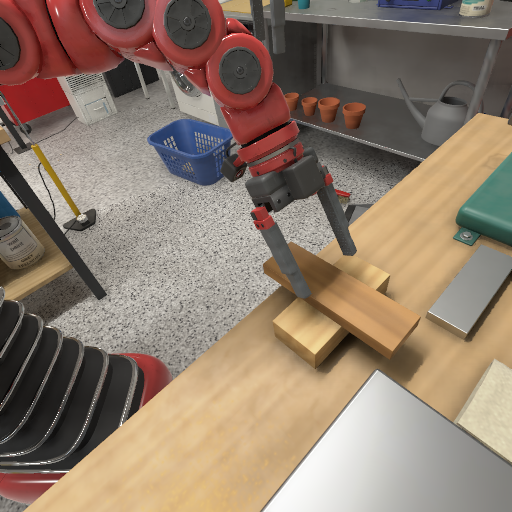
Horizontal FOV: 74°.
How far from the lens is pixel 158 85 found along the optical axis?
12.899ft

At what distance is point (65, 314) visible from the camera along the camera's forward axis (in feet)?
5.613

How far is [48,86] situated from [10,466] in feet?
11.422

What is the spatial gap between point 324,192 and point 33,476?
1.174 m

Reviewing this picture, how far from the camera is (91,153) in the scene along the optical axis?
9.606 feet

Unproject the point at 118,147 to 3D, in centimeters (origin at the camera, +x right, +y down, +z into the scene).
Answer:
(-119.0, -93.9, 294.4)

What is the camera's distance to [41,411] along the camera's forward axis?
35.89 inches

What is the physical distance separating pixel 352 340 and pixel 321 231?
1499mm

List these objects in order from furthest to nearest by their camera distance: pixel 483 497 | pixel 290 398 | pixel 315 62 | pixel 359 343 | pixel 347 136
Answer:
pixel 315 62 > pixel 347 136 > pixel 359 343 > pixel 290 398 > pixel 483 497

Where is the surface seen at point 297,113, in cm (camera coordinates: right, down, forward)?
(27.4, -94.1, 224.6)

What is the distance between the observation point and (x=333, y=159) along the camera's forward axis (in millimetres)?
2394

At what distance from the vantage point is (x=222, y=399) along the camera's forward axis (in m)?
0.409

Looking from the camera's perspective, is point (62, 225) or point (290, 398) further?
point (62, 225)

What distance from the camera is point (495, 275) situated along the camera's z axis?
18.31 inches

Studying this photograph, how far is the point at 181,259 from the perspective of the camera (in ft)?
6.178

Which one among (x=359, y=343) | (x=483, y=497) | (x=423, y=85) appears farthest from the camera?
(x=423, y=85)

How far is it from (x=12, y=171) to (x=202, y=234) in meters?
0.980

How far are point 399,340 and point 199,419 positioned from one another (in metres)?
0.245

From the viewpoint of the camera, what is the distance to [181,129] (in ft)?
8.400

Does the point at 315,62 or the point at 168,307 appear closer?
the point at 168,307

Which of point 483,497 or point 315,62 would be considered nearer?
point 483,497

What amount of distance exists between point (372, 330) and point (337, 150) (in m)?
2.300

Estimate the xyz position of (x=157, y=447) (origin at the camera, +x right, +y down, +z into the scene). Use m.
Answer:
(-0.110, 0.215, 0.381)
